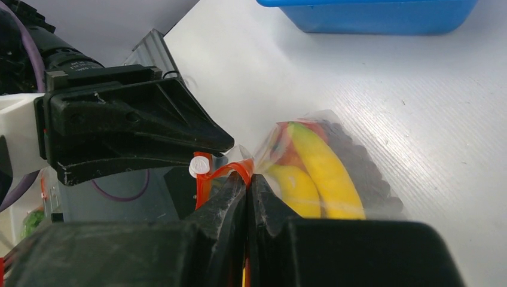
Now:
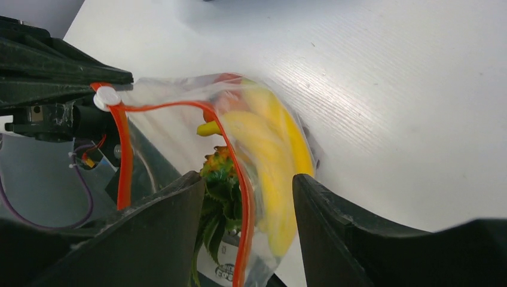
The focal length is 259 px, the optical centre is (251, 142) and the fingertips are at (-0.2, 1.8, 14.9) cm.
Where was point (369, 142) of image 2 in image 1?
[440, 220]
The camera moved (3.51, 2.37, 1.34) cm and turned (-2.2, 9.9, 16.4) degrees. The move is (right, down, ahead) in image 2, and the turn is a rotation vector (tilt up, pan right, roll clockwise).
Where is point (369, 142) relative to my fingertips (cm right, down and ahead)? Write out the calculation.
Match in image 1: (440, 220)
Lens distortion: small, but the parallax is too slight for a reliable depth
Estimated depth ≈ 35.0 cm
Right of the camera ≈ 16.1 cm
Down from the camera ≈ 0.0 cm
From the fingertips = (right, down, depth) − fingertips = (16.1, 0.0, 35.0) − (-0.2, 1.8, 14.9) = (16.3, -1.8, 20.1) cm
Between the fingers? no
